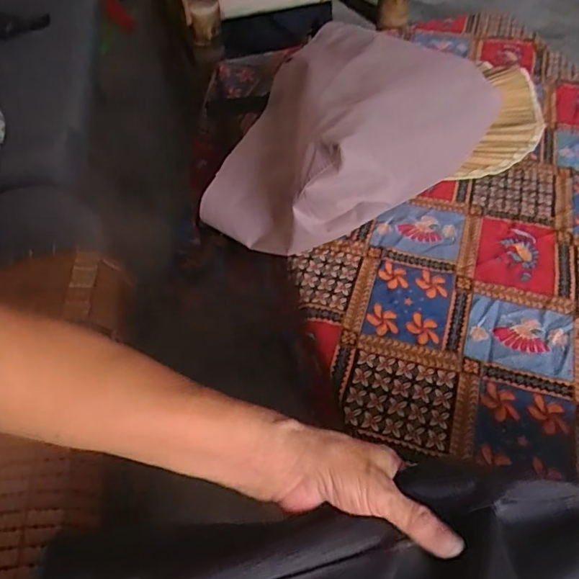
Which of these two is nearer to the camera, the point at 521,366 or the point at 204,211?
the point at 521,366

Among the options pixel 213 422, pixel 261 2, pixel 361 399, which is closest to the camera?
pixel 213 422

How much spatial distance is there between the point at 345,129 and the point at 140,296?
2.293 ft

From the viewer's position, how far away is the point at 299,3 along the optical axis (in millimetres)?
1088

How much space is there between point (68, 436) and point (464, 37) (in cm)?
97.7

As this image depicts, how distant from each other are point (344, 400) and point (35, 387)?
31.0 cm

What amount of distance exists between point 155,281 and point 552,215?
759 mm

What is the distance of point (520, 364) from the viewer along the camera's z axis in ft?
1.76

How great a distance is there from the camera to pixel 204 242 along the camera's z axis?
107.9 cm

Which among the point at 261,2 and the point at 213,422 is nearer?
the point at 213,422

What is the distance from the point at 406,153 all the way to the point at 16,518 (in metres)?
0.51

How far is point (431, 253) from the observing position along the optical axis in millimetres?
640

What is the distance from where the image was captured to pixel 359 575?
30.5 centimetres

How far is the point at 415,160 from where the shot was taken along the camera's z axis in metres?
0.54

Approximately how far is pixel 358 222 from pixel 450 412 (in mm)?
215

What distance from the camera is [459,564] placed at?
1.002 ft

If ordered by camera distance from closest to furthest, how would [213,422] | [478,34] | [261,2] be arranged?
[213,422] < [478,34] < [261,2]

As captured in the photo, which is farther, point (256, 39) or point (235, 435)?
point (256, 39)

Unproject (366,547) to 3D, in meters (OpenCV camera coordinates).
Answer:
(0.047, 0.157, 0.316)

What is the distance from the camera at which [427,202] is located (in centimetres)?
69.2

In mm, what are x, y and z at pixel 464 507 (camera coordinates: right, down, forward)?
(110, 136, 325)

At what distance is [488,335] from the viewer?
559mm

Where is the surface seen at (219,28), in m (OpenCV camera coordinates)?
(-0.145, -0.541, 1.074)
